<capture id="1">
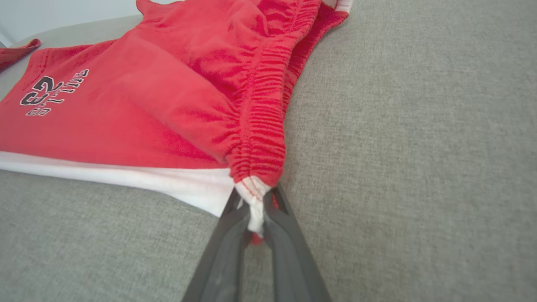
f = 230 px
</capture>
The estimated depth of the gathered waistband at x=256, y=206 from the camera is 3.1 inches.
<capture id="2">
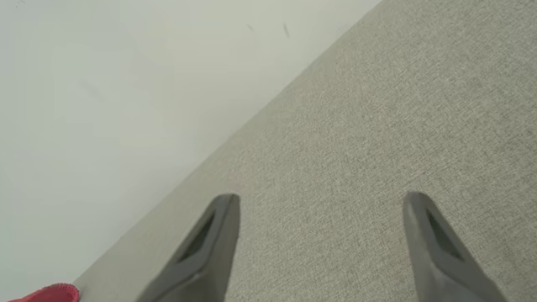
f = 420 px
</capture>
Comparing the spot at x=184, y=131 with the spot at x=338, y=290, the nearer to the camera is the spot at x=338, y=290.
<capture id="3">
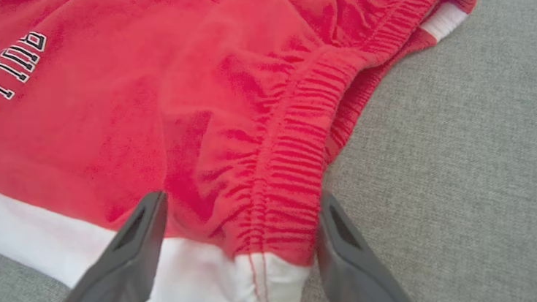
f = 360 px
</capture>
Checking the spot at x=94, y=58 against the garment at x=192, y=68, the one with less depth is the garment at x=192, y=68.
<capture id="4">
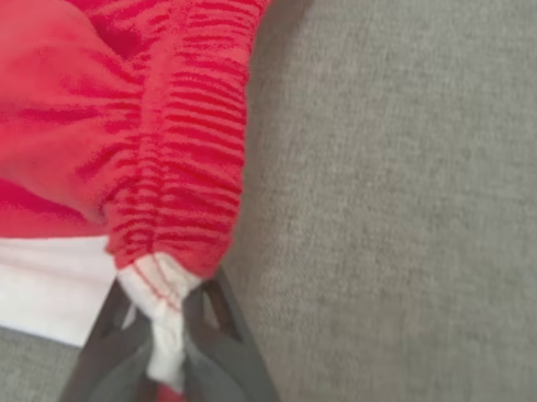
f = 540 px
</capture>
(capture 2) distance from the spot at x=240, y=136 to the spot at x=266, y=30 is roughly 7.5 inches
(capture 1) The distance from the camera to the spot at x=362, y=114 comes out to 4.8 inches.
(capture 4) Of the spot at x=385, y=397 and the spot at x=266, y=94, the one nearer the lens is the spot at x=385, y=397.
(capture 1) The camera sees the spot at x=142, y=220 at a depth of 4.3 inches.
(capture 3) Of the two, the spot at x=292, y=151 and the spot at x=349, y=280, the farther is the spot at x=292, y=151.
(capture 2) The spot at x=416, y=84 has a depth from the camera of 9.7 inches.
